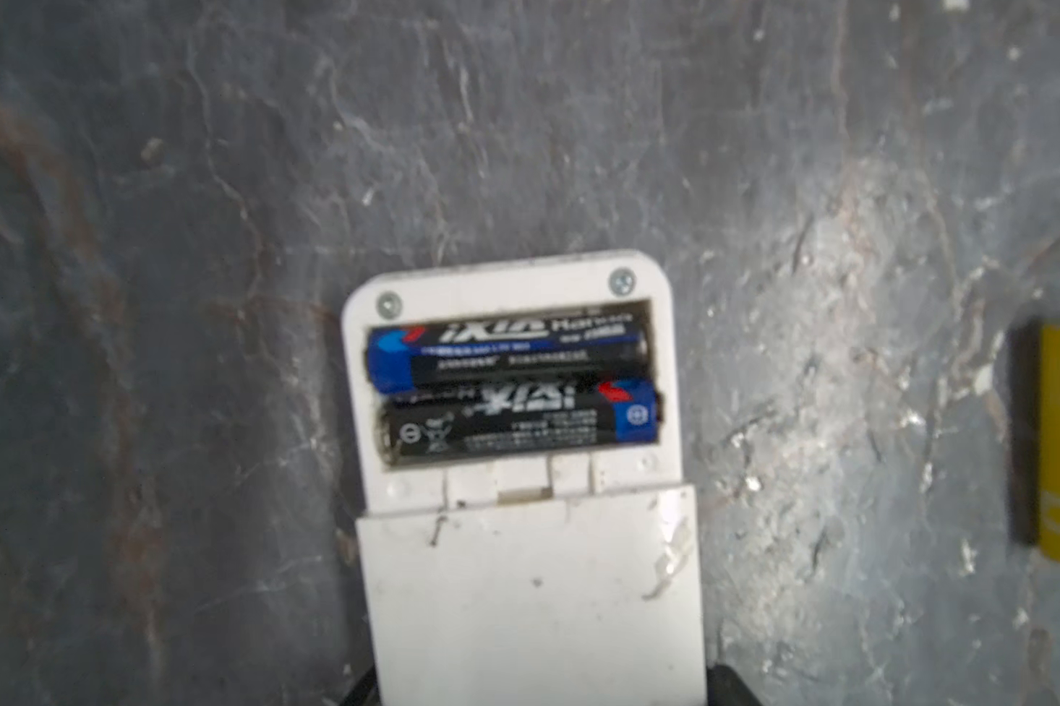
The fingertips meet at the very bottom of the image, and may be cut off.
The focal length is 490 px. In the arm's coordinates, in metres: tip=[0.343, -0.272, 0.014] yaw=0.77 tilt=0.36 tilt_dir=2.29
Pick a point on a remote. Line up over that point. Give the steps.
Remote: at (523, 600)
Where the gripper would land: (545, 699)
Error right in the picture ≈ -0.004 m
Error up in the picture ≈ 0.026 m
Picture right, in the arm's axes = (cos(yaw), sin(yaw)) = (cos(0.77), sin(0.77)) = (0.718, 0.696)
Picture up, in the arm's axes = (-sin(yaw), cos(yaw)) = (-0.696, 0.718)
Move = error right * picture right + error up * picture up = -0.004 * (0.718, 0.696) + 0.026 * (-0.696, 0.718) = (-0.021, 0.016) m
Target = tip + move = (0.343, -0.272) + (-0.021, 0.016) = (0.322, -0.256) m
Distance to move = sqrt((-0.021)^2 + 0.016^2) = 0.026 m
Already lined up (within 0.02 m)? 0.026 >= 0.02, so no
